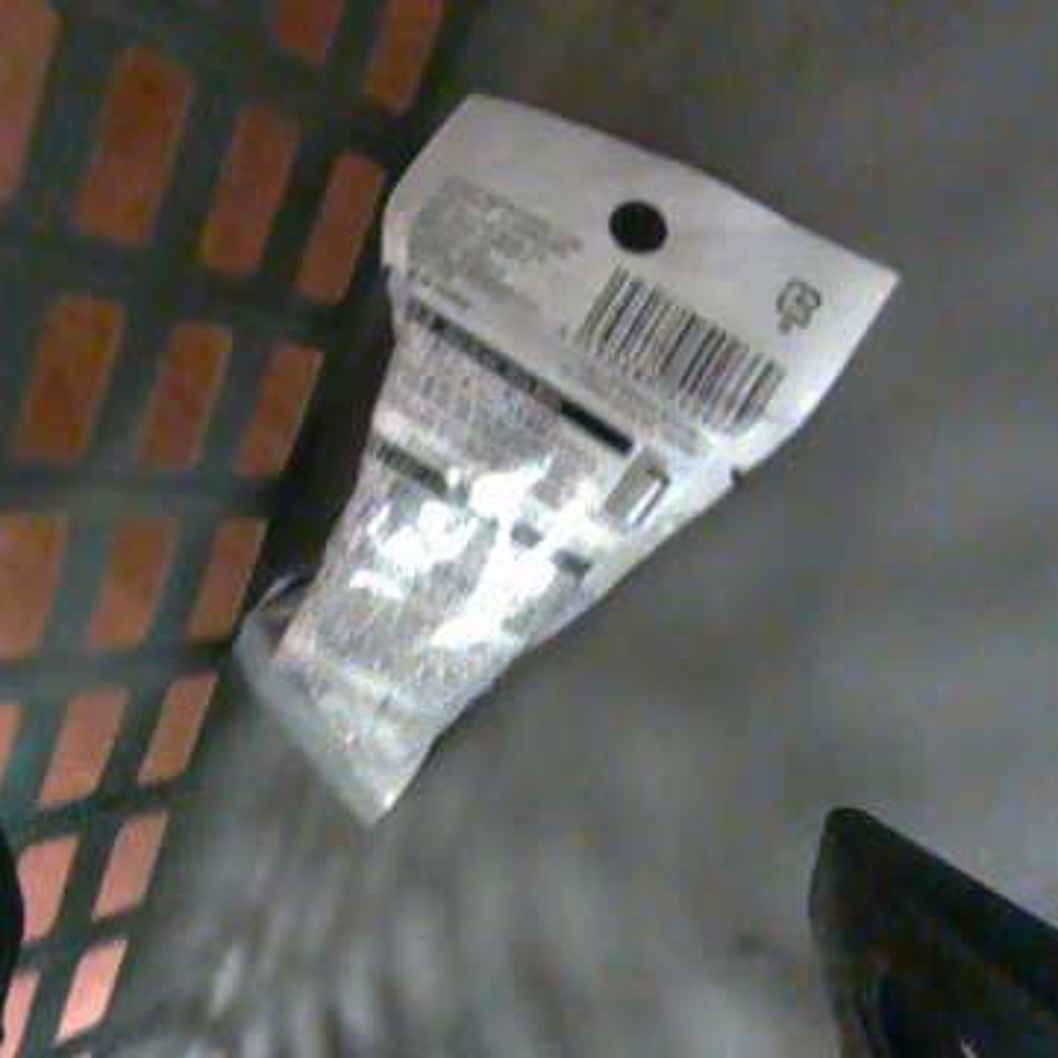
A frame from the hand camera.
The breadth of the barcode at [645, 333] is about 0.012 m.
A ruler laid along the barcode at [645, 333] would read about 0.030 m.
